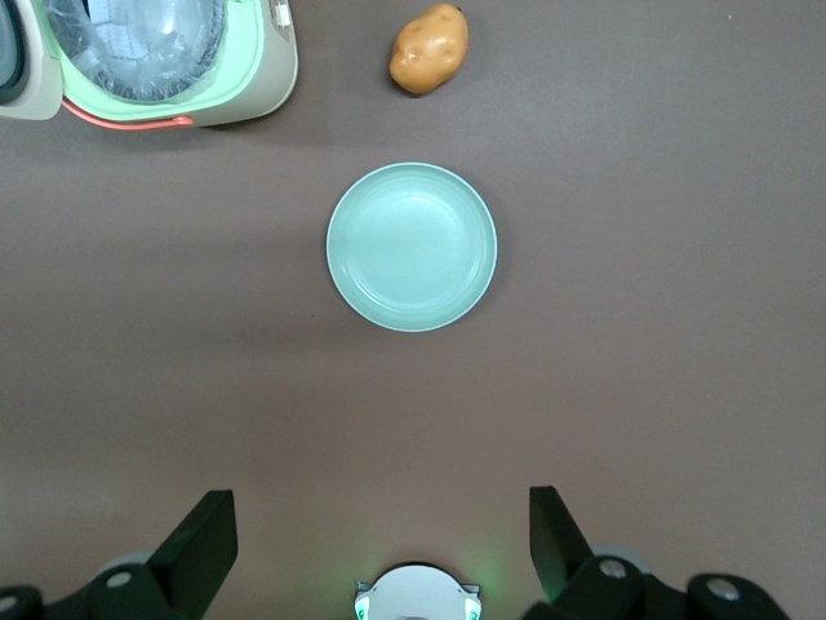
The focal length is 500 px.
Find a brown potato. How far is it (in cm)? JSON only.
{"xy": [429, 49], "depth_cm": 49.3}
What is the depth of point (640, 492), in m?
0.688
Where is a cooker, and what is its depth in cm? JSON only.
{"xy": [169, 66], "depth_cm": 39.3}
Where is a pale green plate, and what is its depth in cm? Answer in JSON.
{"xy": [411, 247], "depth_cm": 59.6}
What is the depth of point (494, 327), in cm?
62.8
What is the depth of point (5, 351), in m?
0.658
